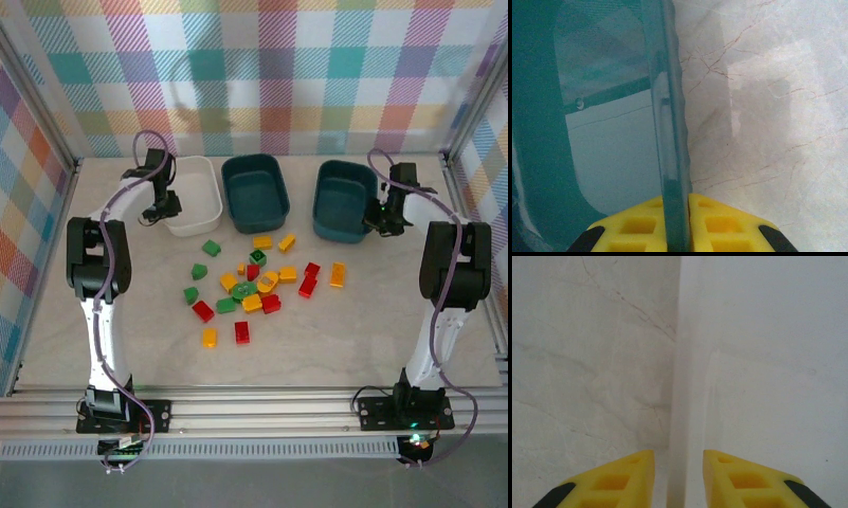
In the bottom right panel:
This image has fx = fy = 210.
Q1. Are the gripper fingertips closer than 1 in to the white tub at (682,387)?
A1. No

